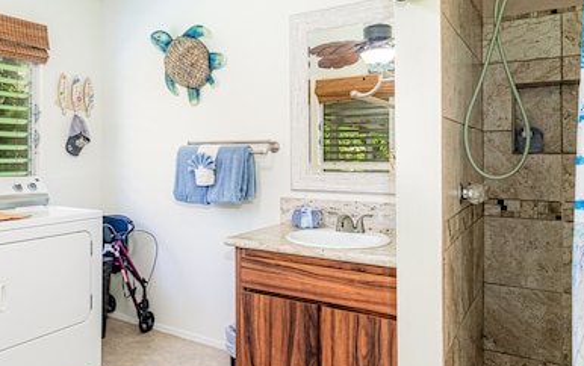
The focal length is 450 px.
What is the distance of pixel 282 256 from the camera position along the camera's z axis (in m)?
2.12

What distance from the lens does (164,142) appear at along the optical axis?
10.5 feet

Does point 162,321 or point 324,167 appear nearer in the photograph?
point 324,167

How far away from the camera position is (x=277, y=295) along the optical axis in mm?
2148

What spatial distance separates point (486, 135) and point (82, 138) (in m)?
2.69

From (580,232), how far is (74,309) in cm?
236

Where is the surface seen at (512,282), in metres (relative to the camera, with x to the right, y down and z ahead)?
(1.04, 0.48, 2.34)

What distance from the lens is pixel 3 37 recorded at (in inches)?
106

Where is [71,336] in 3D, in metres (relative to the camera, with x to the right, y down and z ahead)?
(-1.25, 0.87, 2.41)

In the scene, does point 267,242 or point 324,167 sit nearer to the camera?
point 267,242

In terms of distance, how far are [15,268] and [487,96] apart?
2.49 m

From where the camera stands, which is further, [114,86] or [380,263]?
[114,86]

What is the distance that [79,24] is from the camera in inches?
129

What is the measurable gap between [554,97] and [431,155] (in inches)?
43.8

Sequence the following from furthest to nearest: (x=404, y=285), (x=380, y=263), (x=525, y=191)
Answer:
1. (x=525, y=191)
2. (x=380, y=263)
3. (x=404, y=285)

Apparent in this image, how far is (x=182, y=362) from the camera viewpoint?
2794 mm

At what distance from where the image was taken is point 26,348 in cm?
216

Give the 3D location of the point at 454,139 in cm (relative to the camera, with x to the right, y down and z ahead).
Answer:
(56, -15, 170)

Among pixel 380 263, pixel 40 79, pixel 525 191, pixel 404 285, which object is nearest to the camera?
pixel 404 285

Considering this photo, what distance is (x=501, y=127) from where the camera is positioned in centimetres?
233

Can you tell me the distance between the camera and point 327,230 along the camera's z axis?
99.6 inches

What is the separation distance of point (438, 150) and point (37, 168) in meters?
2.74

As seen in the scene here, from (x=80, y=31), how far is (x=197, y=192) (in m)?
1.66
